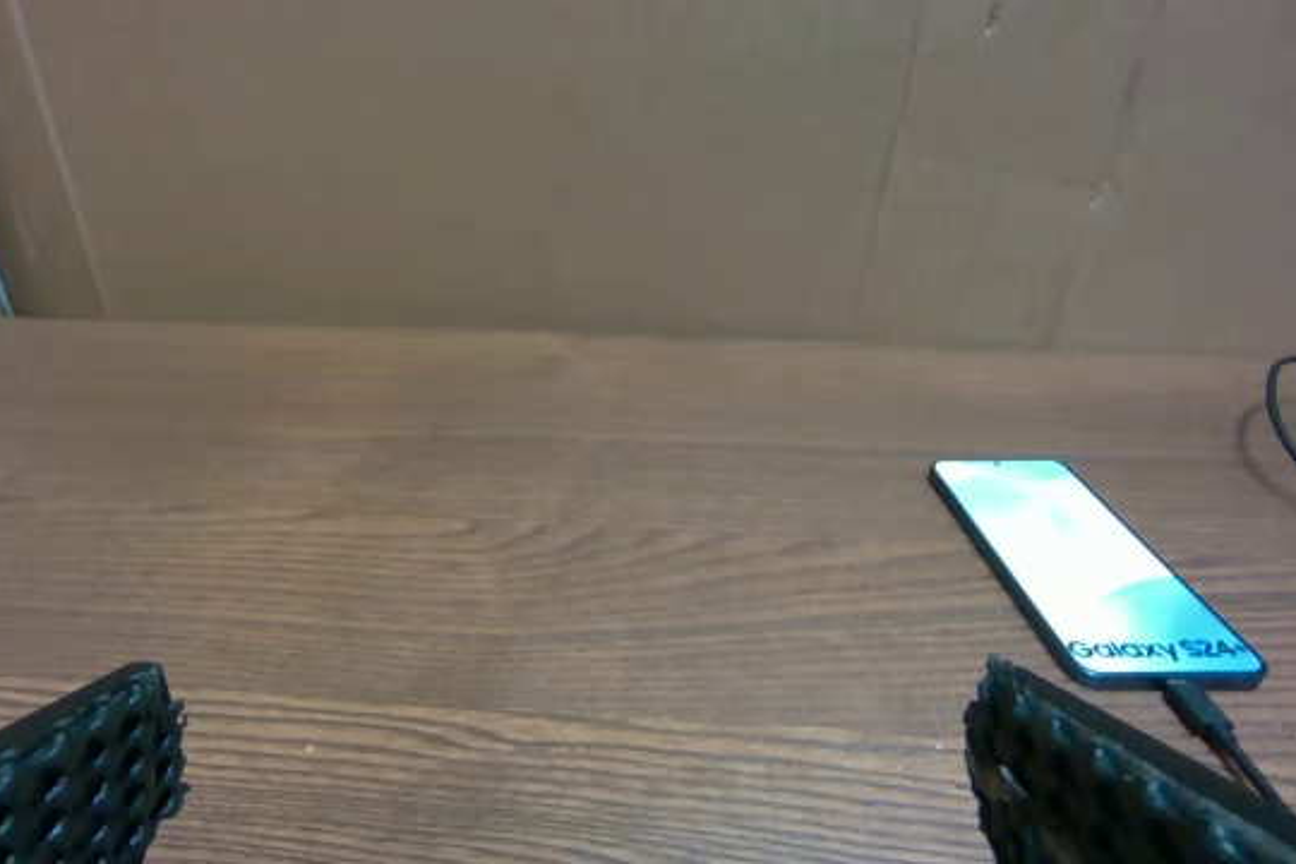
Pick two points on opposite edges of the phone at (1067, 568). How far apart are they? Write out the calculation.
Physical span ≈ 15.0 cm
Opposite edges: (961, 461), (1178, 679)
Apparent span = √((1178 − 961)² + (679 − 461)²) = 308 px
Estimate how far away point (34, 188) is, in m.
0.639
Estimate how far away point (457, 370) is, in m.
0.566
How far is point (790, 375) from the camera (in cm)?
55.0
